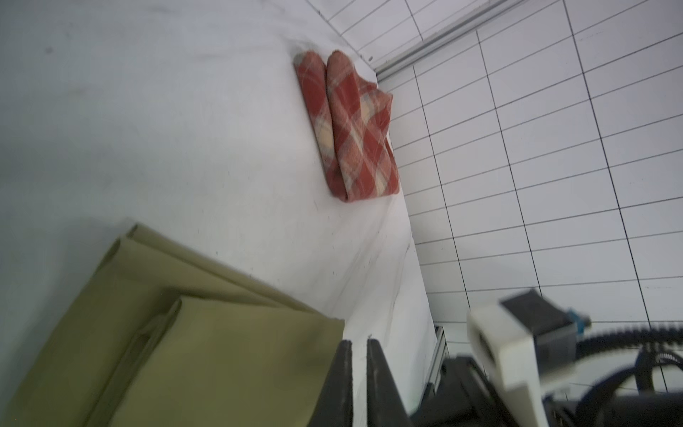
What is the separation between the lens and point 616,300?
0.52 m

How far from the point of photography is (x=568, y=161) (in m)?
0.54

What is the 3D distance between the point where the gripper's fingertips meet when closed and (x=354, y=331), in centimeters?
26.6

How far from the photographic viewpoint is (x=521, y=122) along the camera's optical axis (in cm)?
57.1

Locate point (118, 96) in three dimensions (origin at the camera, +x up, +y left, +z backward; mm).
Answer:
(73, 155, -159)

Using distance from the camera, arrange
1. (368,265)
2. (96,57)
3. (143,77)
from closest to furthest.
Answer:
(96,57) < (143,77) < (368,265)

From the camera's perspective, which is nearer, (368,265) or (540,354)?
(540,354)

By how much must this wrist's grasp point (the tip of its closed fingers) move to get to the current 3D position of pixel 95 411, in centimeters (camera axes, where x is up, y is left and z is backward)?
(-4.4, 13.0, -2.7)

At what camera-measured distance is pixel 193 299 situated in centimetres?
16.8

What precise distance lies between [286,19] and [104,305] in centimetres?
38.9

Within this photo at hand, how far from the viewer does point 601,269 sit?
529 millimetres

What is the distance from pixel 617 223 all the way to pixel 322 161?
632mm

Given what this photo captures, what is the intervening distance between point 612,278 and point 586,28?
1.653ft

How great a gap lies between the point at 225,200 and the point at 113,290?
0.10 meters

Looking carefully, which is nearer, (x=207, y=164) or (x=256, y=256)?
(x=207, y=164)

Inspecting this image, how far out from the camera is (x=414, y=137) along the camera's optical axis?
2.282 ft

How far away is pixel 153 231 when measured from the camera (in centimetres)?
15.9

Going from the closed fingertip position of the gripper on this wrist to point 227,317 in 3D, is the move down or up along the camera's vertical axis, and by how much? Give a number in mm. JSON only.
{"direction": "down", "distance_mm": 25}

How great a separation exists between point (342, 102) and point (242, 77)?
0.489 feet

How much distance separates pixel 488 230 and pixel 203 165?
0.65 metres

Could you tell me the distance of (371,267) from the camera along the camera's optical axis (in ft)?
1.40

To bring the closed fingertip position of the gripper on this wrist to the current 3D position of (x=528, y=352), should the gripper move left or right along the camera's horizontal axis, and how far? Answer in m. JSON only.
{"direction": "right", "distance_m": 0.092}

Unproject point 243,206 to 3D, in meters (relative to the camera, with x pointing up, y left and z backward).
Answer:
(0.007, 0.101, -0.225)

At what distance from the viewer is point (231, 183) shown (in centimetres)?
22.0

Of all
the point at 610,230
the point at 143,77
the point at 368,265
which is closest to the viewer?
the point at 143,77

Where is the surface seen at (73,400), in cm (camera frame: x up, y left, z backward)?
(-8.5, 13.6, -11.7)
